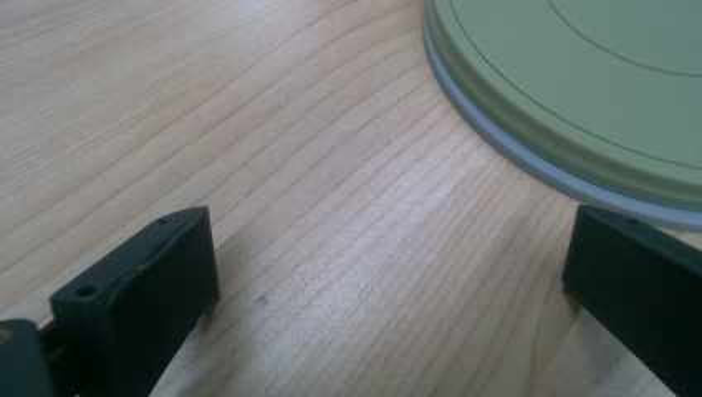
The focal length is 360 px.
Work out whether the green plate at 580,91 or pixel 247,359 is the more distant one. the green plate at 580,91
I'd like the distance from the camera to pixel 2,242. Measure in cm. 10.2 cm
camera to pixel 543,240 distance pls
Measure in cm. 10.2 cm
